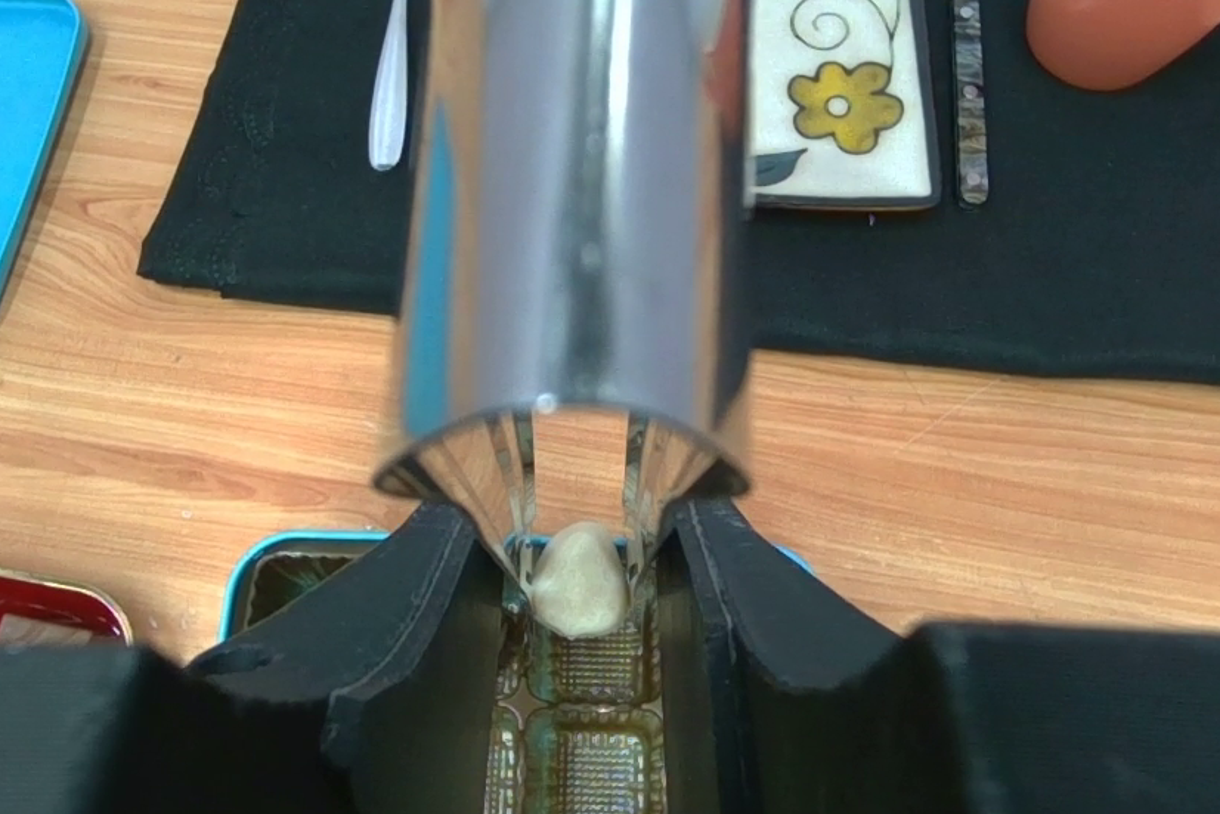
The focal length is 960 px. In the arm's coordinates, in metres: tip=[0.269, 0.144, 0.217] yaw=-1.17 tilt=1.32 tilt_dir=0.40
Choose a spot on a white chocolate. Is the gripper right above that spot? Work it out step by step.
White chocolate: pixel (576, 591)
Where the gripper would land: (570, 478)
Offset right in the picture ≈ 0.001 m
Offset up in the picture ≈ -0.021 m
Picture right, in the arm's axes = (cos(yaw), sin(yaw)) = (cos(-1.17), sin(-1.17)) = (0.390, -0.921)
Picture up, in the arm's axes = (-sin(yaw), cos(yaw)) = (0.921, 0.390)
Move = offset right · picture right + offset up · picture up = 0.001 · (0.390, -0.921) + (-0.021) · (0.921, 0.390) = (-0.019, -0.009) m
Target = tip + move = (0.269, 0.144) + (-0.019, -0.009) = (0.250, 0.135) m
Distance to move = √((-0.019)² + (-0.009)²) = 0.021 m
Lined up (within 0.02 m)? 0.021 ≥ 0.02, so no
